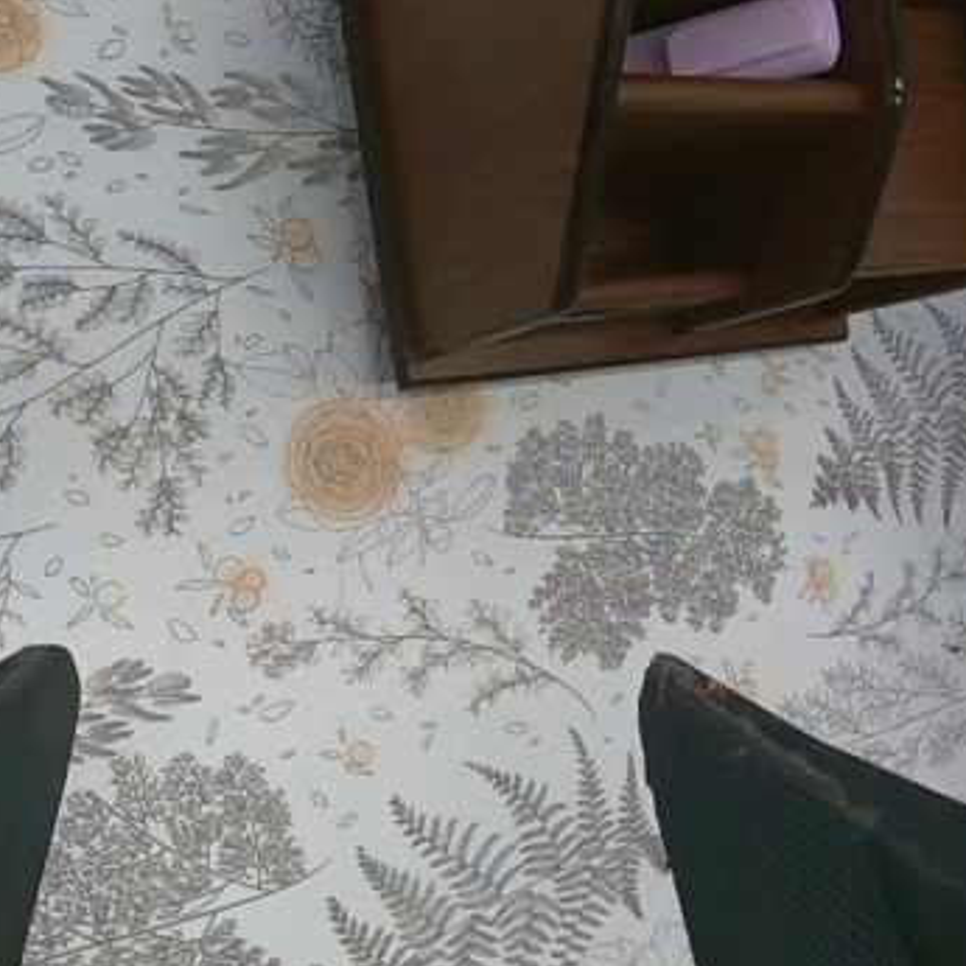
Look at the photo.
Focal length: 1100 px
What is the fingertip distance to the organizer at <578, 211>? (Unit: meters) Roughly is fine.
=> approx. 0.16 meters
